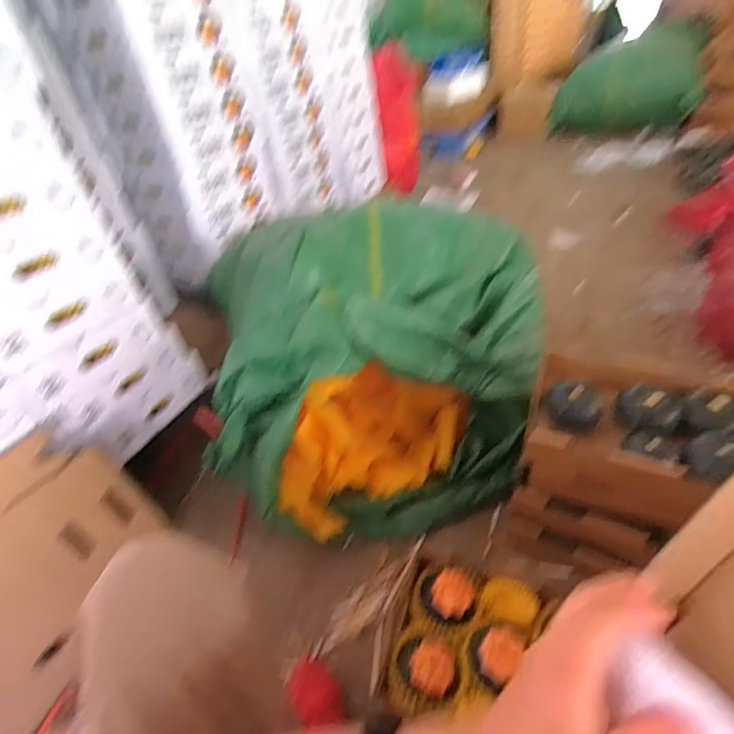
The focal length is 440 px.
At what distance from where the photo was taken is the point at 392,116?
79.52 inches

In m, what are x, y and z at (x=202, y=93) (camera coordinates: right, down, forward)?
(-0.448, -0.747, 1.192)

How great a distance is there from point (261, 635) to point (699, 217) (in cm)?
213.4

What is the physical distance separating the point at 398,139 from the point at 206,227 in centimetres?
119.8

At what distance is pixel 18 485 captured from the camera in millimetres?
699

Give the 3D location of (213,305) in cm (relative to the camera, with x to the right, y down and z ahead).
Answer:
(-49.6, -19.9, 140.8)

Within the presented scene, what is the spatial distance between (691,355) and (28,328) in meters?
1.529

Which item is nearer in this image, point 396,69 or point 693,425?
point 693,425

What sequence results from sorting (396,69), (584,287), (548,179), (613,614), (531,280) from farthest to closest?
(548,179) > (396,69) > (584,287) > (531,280) > (613,614)

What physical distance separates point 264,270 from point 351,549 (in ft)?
1.856

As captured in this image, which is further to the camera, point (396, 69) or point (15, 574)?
point (396, 69)

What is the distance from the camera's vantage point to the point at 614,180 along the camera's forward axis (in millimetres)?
2425

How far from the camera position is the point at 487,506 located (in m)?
0.847

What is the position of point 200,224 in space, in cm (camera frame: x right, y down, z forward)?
(-49.6, -42.5, 130.4)

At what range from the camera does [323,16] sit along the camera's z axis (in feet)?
5.117

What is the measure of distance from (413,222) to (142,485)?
2.653 feet

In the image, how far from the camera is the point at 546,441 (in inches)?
26.35

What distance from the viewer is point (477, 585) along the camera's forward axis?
70.3 cm

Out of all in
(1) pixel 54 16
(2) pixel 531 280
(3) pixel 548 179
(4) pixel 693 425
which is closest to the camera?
(4) pixel 693 425

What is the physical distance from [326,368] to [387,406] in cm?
26.2

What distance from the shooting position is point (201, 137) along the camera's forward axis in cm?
121.2

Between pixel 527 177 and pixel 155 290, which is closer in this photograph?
pixel 155 290

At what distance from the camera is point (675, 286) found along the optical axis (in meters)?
1.524
